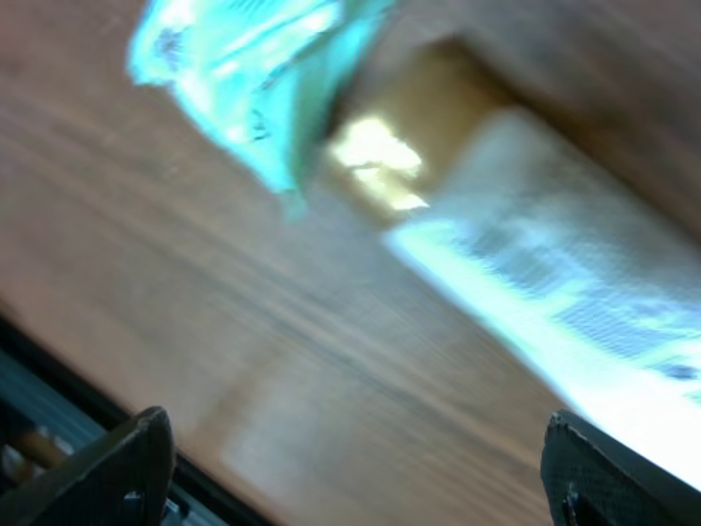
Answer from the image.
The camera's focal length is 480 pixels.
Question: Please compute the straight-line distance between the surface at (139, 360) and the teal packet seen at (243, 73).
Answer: about 8.5 inches

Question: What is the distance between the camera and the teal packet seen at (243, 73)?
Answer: about 5.3 inches

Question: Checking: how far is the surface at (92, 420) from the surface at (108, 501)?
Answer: about 11.5 inches

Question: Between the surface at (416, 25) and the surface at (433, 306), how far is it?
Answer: about 3.9 inches

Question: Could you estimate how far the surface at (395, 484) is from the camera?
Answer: about 9.9 inches

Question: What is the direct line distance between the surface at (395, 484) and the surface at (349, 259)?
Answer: about 5.3 inches

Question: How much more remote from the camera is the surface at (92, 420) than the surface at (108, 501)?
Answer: about 9.8 inches

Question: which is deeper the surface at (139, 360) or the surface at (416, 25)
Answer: the surface at (139, 360)

